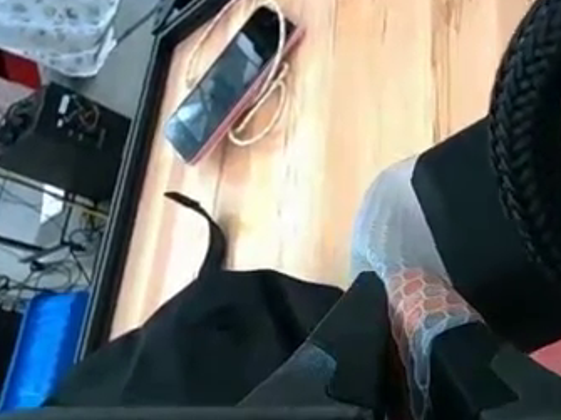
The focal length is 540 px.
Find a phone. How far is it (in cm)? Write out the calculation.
Location: (216, 101)
Endpoints: (178, 151), (279, 24)
Size in pixels = √((279 − 178)² + (151 − 24)²) = 162 px
Actual size ≈ 14.1 cm
Depth = focal length × actual size ÷ size in pixels = 540 × 14.1 ÷ 162 = 47.0 cm
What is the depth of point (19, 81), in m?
3.53
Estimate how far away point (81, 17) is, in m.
3.63
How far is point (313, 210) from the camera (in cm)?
37.1
